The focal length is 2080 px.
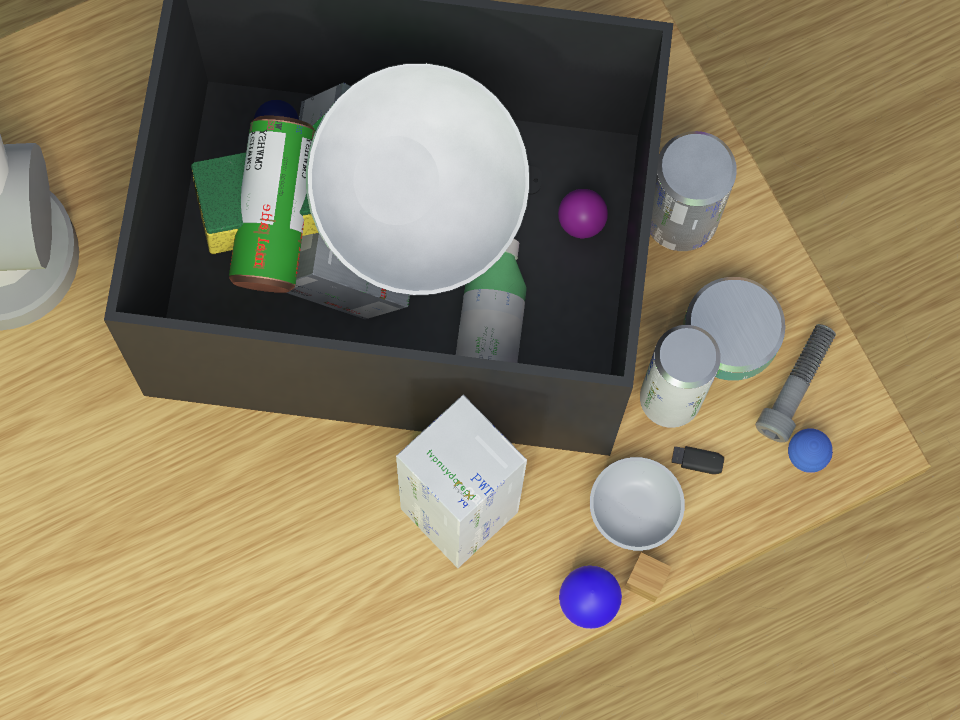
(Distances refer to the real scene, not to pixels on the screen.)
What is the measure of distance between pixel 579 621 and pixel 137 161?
51.0 cm

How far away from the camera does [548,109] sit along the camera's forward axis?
5.955 ft

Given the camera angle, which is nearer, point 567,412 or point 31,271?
point 567,412

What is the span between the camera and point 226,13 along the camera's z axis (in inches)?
67.32

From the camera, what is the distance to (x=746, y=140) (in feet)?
8.98

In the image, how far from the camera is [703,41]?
9.107 ft

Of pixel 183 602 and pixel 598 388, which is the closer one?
pixel 598 388

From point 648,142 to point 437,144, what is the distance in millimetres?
171

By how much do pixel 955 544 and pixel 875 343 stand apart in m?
0.28

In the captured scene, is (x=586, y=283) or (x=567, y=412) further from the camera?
(x=586, y=283)

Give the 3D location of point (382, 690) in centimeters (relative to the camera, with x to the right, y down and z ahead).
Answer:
(-8.0, 27.1, 170.9)

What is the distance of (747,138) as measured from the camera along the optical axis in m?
2.74

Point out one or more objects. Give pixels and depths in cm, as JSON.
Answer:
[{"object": "bowl", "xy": [637, 503], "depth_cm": 175.2}]

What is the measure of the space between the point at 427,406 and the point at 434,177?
18.5cm

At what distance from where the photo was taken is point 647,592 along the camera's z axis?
170.8cm

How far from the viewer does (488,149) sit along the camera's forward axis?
166.6 centimetres

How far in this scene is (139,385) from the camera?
5.712 feet

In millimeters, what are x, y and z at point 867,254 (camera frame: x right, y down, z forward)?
(502, -137, 2697)
